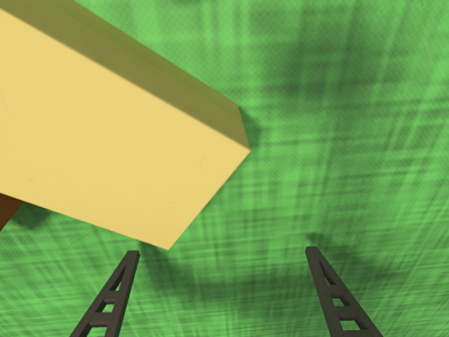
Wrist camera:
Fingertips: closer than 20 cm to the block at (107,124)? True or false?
True

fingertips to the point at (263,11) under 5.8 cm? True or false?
False

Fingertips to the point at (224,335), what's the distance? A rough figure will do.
11 cm

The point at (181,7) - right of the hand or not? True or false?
False

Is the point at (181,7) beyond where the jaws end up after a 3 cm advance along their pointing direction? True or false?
False

